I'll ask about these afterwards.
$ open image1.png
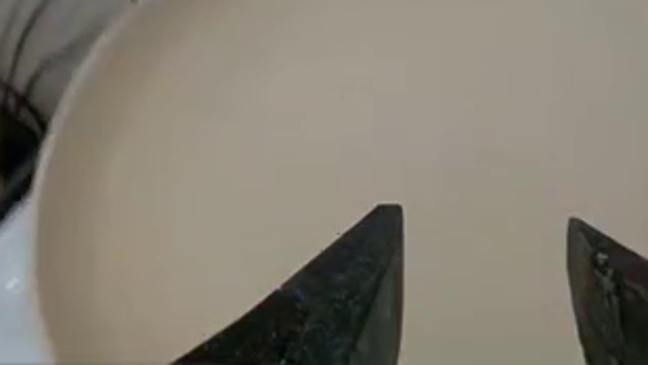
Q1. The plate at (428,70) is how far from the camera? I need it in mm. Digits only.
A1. 225

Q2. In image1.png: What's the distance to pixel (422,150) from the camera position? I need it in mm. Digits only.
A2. 211

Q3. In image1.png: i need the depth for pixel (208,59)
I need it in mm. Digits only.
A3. 239

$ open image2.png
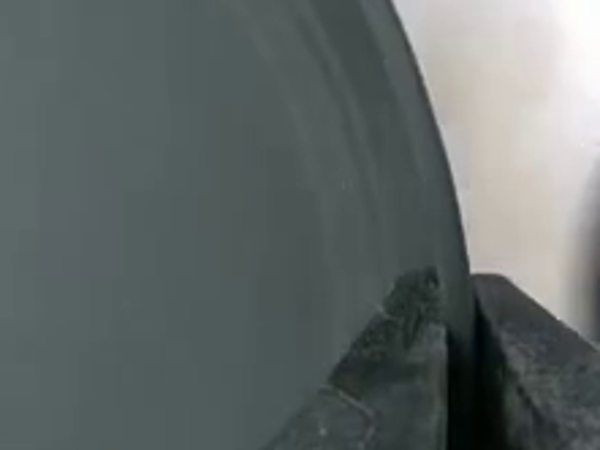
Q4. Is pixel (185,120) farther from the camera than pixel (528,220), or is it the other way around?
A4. pixel (528,220)

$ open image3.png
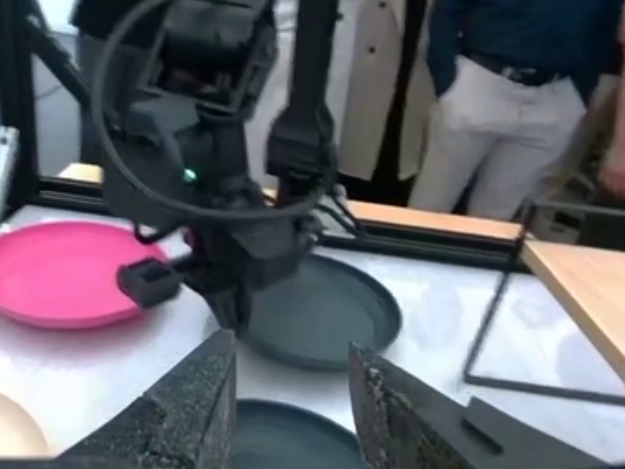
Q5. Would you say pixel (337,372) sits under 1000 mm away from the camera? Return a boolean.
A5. true

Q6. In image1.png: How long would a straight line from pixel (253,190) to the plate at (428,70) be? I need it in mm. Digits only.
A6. 70

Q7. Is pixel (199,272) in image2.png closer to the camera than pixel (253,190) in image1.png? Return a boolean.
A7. true

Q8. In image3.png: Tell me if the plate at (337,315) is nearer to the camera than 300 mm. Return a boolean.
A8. false

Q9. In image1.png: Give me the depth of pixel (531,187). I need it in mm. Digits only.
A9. 191

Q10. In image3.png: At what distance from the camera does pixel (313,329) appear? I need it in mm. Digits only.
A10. 547

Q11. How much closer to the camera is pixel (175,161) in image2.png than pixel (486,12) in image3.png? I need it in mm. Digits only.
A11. 1481

